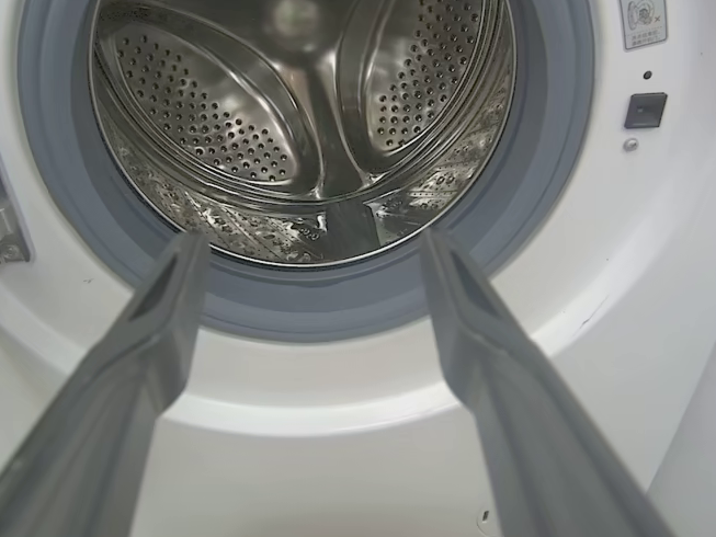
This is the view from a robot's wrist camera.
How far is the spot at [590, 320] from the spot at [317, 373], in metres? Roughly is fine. I'd say 0.21 m.
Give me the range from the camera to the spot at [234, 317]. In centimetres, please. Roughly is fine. Somewhere near 40 cm.
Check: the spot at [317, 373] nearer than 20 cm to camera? No.
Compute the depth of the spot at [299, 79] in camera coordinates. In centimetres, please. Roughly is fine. Approximately 69 cm.
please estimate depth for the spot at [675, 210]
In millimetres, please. The depth is 369 mm.
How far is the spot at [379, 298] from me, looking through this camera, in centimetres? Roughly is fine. Estimated at 41 cm.
